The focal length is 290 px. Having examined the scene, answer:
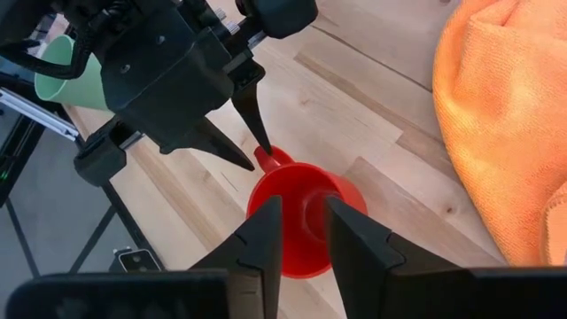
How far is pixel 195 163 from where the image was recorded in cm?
38.7

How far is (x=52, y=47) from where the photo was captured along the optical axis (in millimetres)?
375

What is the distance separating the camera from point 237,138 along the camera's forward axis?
360 mm

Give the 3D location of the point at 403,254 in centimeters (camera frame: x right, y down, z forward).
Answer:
(2.8, 2.2, 6.6)

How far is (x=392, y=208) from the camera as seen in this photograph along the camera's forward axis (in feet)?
0.865

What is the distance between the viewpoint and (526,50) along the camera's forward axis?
7.84 inches

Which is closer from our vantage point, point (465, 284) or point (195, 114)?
point (465, 284)

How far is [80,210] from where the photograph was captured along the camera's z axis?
1.623 feet

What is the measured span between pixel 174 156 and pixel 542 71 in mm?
396

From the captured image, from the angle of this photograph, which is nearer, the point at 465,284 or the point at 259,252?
the point at 465,284

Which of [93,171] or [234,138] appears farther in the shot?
[234,138]

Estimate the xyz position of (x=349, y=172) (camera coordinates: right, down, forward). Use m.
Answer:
(0.067, 0.013, 0.287)

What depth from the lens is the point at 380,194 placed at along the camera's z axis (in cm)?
27.1

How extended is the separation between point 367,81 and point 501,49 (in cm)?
11.5

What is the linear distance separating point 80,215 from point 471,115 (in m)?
0.578

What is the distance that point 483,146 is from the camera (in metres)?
0.221

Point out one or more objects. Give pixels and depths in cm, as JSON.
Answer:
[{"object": "mug", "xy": [306, 217], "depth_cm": 28.5}]

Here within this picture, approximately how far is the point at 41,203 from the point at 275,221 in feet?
2.197
